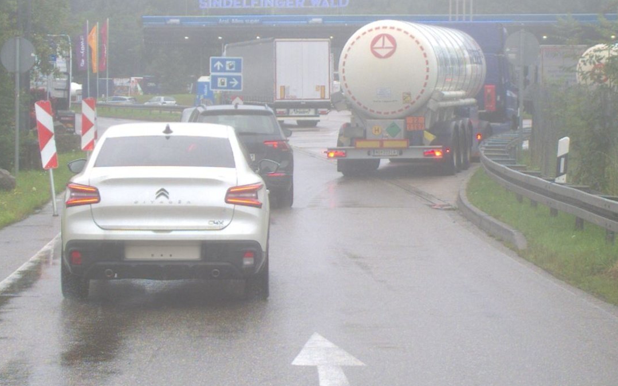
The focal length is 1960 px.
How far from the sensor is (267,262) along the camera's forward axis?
15718mm

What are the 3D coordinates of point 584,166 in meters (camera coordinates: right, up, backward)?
(3.25, 0.31, -23.23)

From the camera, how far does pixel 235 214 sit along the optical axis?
1563cm

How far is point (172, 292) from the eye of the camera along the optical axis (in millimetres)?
15584

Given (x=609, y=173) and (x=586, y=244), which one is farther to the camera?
(x=609, y=173)

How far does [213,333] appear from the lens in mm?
15532

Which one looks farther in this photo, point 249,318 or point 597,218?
point 597,218

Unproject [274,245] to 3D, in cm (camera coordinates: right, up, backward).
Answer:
(-28, -42, -1581)

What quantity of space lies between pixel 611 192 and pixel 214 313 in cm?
960

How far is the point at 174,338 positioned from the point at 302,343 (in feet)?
3.42

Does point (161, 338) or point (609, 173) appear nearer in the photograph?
point (161, 338)

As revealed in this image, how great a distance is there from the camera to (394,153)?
40.5 metres

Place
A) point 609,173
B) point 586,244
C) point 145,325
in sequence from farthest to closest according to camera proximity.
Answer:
point 609,173
point 586,244
point 145,325

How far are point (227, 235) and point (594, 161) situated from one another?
10.3m

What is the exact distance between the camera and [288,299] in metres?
15.9

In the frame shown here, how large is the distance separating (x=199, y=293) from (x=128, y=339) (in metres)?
3.22

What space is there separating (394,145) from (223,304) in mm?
24872

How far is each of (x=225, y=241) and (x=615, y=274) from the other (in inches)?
209

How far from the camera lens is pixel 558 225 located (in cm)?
2402

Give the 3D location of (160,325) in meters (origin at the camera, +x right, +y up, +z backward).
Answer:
(-1.18, -1.04, -15.50)

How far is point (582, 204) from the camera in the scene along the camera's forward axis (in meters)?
23.4

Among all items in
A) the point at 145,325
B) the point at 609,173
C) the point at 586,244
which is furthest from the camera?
the point at 609,173

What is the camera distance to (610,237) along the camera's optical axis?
75.4ft
